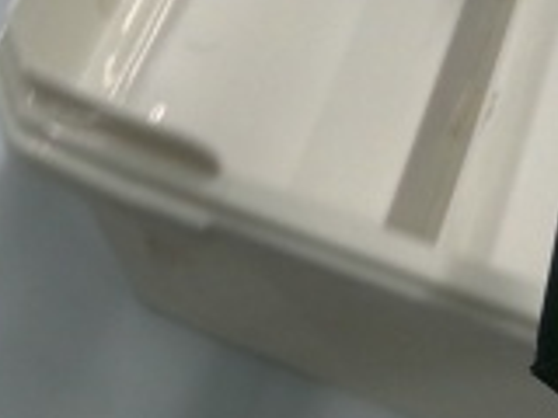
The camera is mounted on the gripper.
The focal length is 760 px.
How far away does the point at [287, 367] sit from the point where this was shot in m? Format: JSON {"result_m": 0.248}
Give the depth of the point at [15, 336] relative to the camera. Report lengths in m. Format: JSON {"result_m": 0.246}
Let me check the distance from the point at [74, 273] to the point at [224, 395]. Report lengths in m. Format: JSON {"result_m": 0.066}
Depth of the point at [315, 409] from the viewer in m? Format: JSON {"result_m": 0.243}
